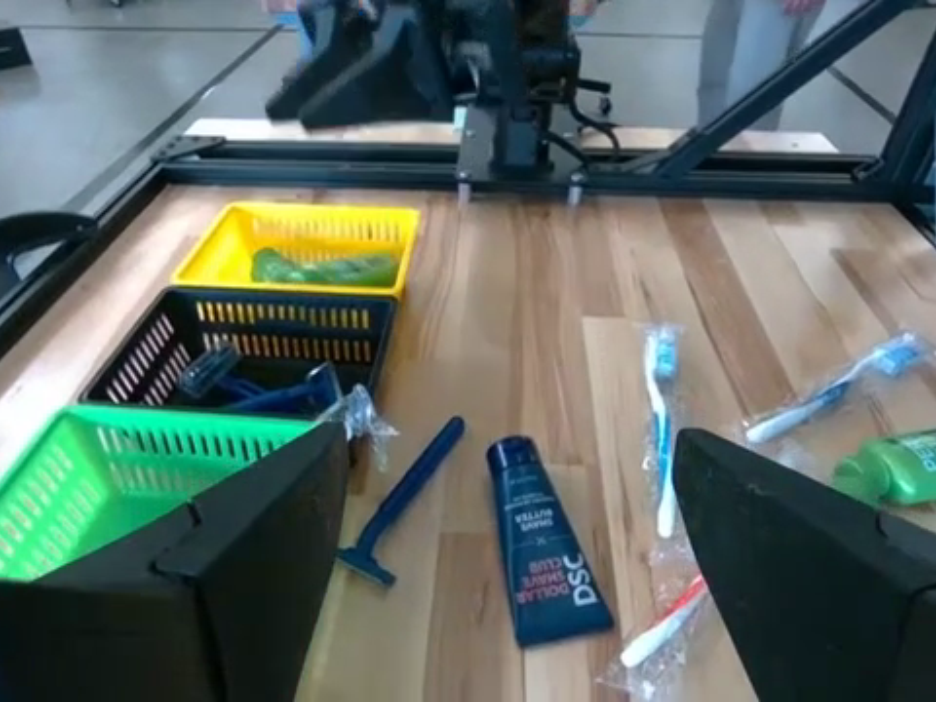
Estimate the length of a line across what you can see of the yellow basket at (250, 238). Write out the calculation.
Actual size ≈ 15.6 cm
Edge pixels: (198, 241), (410, 253)
Size in the image = √((410 − 198)² + (253 − 241)²) = 212 px
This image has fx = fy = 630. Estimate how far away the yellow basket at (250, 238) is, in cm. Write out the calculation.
Distance = focal length × actual size / size in the image = 630 × 15.6 / 212 = 46.4 cm
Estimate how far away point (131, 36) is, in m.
4.479
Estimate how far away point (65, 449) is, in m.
0.316
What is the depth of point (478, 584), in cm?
30.4
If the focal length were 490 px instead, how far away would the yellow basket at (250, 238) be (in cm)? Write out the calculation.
Distance = focal length × actual size / size in the image = 490 × 15.6 / 212 = 36.1 cm
